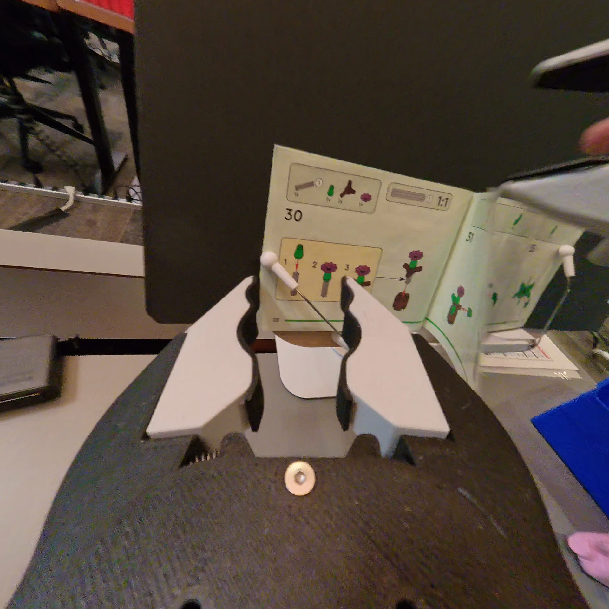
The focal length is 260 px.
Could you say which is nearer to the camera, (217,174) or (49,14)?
(217,174)

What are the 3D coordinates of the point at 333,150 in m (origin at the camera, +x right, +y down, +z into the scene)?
(0.015, -0.080, 0.132)

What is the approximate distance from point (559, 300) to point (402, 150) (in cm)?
24.4

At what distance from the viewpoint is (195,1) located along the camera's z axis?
97 millimetres

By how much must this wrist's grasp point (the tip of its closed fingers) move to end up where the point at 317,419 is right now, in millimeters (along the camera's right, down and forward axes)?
(14, 141, 128)

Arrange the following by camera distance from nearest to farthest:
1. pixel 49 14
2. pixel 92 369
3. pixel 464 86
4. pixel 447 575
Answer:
pixel 447 575 → pixel 464 86 → pixel 92 369 → pixel 49 14

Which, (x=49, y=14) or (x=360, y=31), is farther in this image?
(x=49, y=14)

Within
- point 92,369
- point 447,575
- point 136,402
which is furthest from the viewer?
point 92,369

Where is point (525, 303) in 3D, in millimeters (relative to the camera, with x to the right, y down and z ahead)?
(206, -1, 238)

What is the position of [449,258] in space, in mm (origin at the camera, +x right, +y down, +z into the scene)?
(105, -33, 185)

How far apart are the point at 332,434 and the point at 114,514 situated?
257 millimetres

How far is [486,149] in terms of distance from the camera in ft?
0.515

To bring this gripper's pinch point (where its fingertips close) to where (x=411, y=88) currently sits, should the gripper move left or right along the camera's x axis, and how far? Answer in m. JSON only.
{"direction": "right", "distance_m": 0.055}

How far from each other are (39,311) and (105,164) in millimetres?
1705

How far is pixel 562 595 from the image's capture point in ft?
0.132

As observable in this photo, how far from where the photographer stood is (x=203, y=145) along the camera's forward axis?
116 millimetres

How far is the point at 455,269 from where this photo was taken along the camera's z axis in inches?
7.44

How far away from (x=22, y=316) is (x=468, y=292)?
0.413m

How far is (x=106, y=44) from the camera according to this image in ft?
9.463

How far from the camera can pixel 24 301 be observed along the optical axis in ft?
0.878

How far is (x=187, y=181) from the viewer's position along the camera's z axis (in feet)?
0.394

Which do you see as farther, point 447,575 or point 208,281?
point 208,281

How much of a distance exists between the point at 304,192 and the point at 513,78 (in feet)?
0.439

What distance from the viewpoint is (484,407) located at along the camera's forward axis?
6.8cm

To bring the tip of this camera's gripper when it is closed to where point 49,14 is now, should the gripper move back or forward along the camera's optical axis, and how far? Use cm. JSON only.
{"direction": "forward", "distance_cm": 86.4}

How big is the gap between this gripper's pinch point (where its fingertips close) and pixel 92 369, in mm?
237

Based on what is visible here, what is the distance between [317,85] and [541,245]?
216mm
